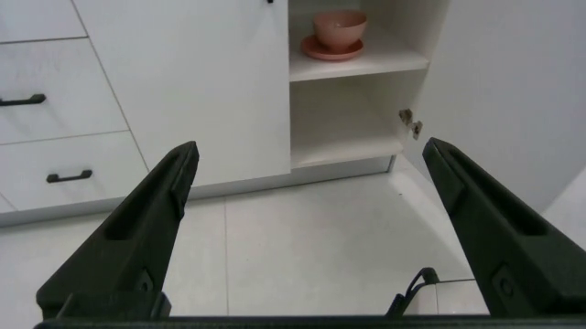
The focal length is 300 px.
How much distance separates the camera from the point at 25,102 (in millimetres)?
612

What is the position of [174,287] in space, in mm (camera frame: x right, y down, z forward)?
(-299, 297, 752)

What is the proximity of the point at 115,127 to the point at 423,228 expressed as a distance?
0.865m

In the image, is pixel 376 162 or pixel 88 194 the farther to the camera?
pixel 376 162

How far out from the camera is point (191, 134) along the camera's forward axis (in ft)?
2.432

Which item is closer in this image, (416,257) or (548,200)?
(548,200)

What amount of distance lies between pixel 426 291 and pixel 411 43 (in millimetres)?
655

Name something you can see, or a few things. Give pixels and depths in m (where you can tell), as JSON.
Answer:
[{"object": "plate", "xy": [331, 50], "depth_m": 0.792}, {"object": "bowl", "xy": [340, 27]}]

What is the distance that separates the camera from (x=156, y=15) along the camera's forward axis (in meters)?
0.566

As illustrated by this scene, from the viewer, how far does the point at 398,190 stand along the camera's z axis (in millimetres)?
983

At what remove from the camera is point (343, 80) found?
1.186 meters

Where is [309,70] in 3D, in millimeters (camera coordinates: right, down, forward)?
(42, -244, 736)

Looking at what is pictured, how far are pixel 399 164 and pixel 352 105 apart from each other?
0.895 feet

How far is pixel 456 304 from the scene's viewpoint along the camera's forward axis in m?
0.468

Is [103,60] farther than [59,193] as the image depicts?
No

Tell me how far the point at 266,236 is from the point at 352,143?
39.7cm

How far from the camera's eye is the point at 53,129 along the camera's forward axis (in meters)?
0.679

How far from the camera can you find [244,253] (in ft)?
2.690
